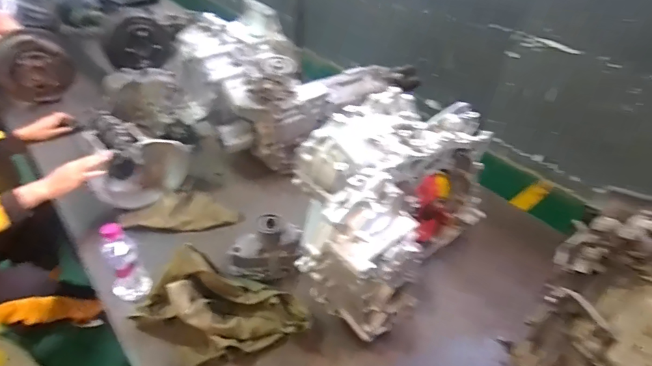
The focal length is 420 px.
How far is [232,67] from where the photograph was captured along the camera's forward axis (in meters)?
1.199

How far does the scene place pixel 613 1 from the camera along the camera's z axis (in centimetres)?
206.9

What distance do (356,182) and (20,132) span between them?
4.128 ft

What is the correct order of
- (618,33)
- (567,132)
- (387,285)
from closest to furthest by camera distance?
(387,285), (618,33), (567,132)

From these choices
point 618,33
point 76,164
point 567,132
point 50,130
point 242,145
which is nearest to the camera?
point 76,164

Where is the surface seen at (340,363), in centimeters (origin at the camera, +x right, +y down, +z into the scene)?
(3.0, 37.5, 86.4)

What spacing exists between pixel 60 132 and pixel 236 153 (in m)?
0.705

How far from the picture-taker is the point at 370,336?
0.846m

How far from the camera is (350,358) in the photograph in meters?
0.871

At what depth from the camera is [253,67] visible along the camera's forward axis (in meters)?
1.227

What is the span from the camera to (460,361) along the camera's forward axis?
92.3 centimetres

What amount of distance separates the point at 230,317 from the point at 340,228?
359 millimetres

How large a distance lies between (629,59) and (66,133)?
261.3cm

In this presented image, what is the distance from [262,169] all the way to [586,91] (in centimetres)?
203.5

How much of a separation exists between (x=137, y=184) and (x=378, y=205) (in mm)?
854

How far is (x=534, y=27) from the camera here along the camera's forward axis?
2.415 metres

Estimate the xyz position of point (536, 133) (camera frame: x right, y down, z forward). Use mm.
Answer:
(1335, -315, 2644)

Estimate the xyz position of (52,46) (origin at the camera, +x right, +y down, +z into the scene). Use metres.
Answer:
(-1.022, -0.509, 1.554)

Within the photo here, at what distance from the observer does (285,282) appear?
1024 mm

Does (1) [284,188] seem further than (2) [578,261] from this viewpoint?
Yes

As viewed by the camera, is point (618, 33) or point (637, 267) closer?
point (637, 267)

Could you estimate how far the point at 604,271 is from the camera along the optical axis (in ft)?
1.984

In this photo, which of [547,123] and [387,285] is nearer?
[387,285]
